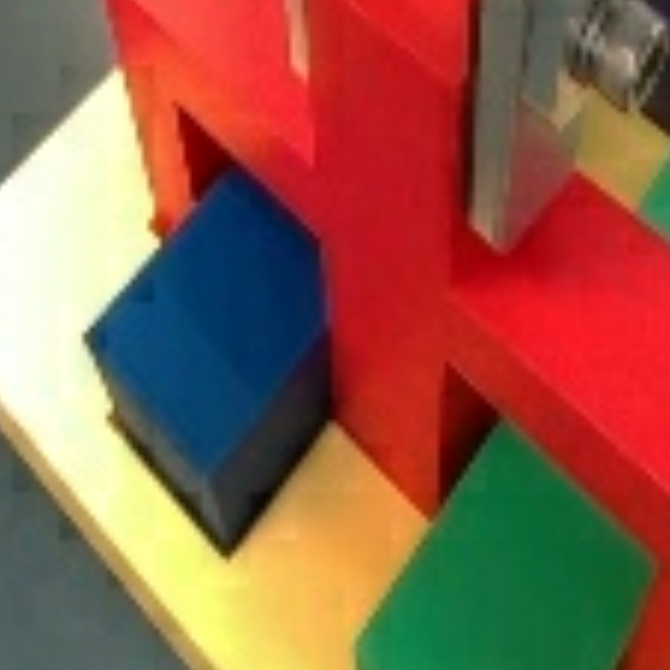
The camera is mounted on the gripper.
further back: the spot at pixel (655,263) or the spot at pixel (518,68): the spot at pixel (655,263)
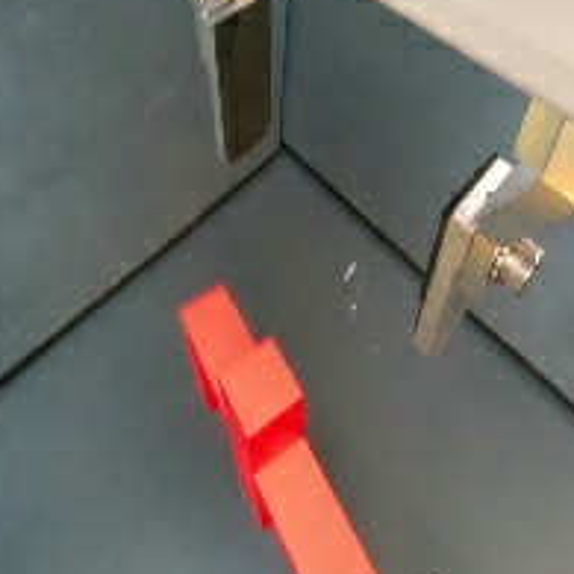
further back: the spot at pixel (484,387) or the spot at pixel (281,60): the spot at pixel (281,60)
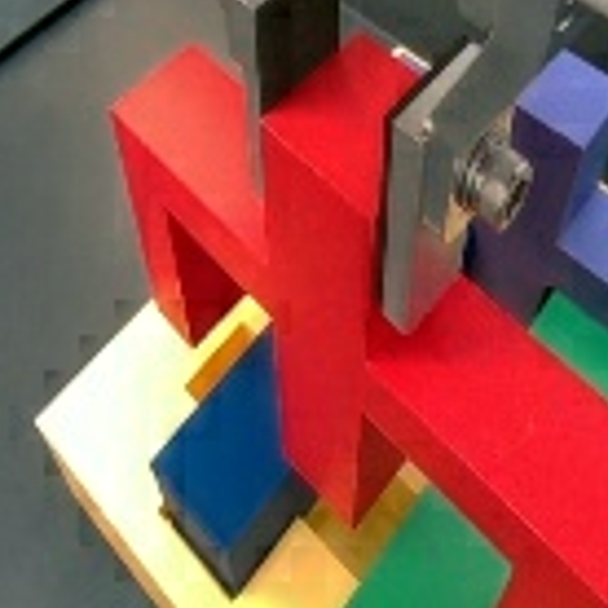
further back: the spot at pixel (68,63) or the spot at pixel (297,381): the spot at pixel (68,63)
